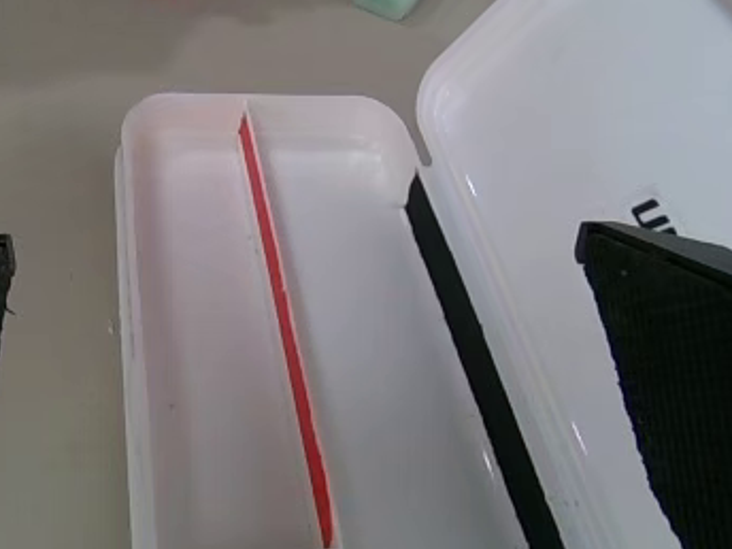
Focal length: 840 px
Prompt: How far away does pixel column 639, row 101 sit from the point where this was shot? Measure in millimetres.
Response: 212 millimetres or so.

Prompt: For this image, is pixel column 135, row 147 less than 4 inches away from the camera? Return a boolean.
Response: false

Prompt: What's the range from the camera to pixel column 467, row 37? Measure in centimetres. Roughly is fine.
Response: Approximately 25 centimetres.

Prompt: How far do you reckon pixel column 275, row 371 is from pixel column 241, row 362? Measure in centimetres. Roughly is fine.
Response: I get 1 centimetre.

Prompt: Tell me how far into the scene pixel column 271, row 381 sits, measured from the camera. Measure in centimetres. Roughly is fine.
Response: I'd estimate 22 centimetres.

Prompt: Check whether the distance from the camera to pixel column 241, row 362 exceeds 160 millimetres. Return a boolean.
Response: true

